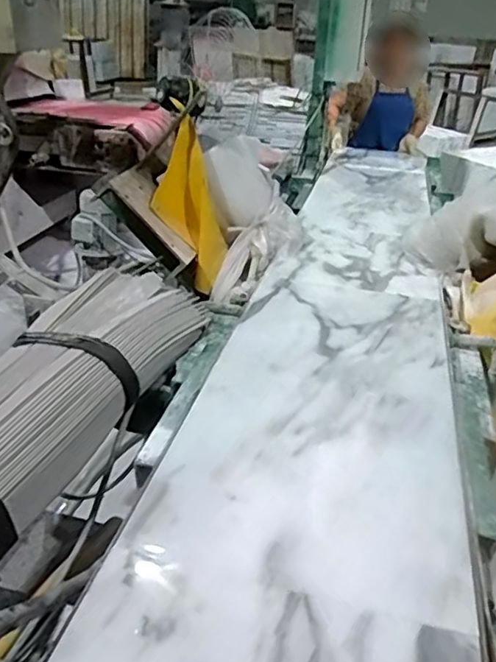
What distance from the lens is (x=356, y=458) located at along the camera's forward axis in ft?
3.07

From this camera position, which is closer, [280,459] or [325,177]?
[280,459]

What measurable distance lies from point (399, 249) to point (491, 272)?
0.28m

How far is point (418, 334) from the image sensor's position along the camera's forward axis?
1.29m

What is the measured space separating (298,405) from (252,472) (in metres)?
0.19

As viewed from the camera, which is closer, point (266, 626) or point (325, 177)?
point (266, 626)

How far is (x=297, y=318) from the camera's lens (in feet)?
4.31

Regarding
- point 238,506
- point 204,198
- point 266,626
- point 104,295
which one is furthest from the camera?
point 204,198

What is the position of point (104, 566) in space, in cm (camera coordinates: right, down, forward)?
(-17.8, 29.3, 73.9)

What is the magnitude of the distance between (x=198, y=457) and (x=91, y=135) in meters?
2.19

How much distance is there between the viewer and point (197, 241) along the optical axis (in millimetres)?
1603

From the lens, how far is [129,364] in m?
1.22

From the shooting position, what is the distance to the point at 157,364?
1285 mm

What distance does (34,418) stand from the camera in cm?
107.4

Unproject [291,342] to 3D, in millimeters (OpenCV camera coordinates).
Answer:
(91, 24, 1221)

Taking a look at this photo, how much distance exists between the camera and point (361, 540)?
0.79 meters

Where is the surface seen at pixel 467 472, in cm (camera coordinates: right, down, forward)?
(34.1, 21.9, 91.1)

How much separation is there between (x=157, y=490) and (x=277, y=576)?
0.702 ft

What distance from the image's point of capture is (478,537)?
2.640 ft

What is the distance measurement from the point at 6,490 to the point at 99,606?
36.5cm

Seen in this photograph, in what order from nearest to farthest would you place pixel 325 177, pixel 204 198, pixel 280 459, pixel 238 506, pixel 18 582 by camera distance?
pixel 238 506
pixel 280 459
pixel 18 582
pixel 204 198
pixel 325 177

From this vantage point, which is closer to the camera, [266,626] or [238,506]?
[266,626]

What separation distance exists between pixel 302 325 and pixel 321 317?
0.07m
